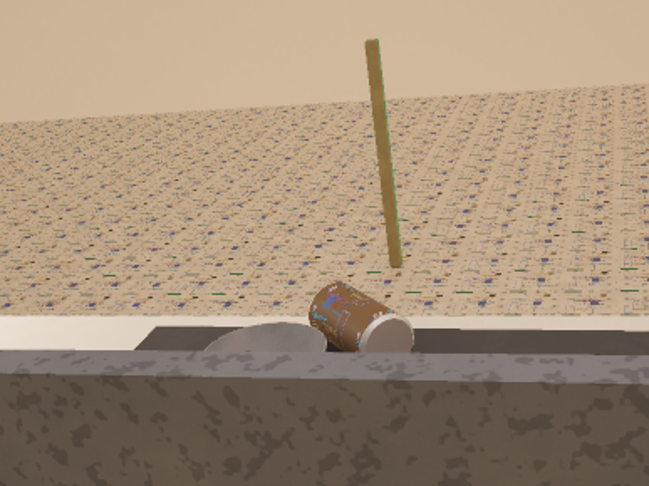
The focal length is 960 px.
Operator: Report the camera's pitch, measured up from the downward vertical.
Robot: Roughly 70 degrees
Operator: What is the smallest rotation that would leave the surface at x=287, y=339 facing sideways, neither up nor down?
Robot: Roughly 8 degrees
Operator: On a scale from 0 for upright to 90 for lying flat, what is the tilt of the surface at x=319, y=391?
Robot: Roughly 0 degrees
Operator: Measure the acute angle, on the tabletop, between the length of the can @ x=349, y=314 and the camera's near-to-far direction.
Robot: Roughly 26 degrees
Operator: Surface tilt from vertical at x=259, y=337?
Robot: Roughly 8 degrees
